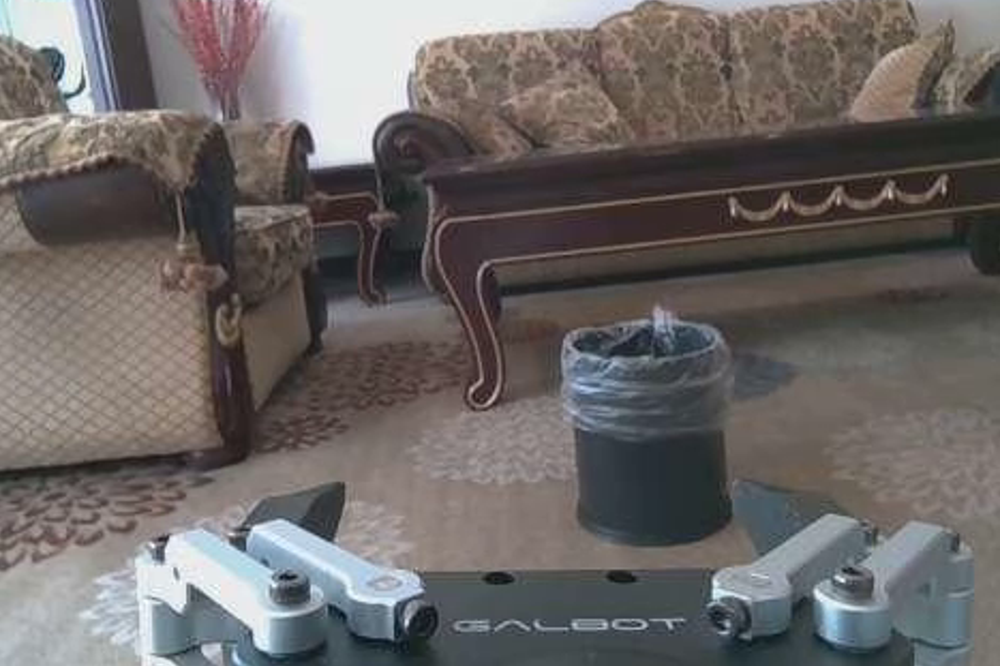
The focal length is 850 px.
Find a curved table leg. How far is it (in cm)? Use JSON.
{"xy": [992, 251], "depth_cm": 245.5}
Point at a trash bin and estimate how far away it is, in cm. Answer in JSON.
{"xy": [645, 384], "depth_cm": 110.3}
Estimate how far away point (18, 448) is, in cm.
154.6
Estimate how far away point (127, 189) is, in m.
1.354
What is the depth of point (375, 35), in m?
3.640
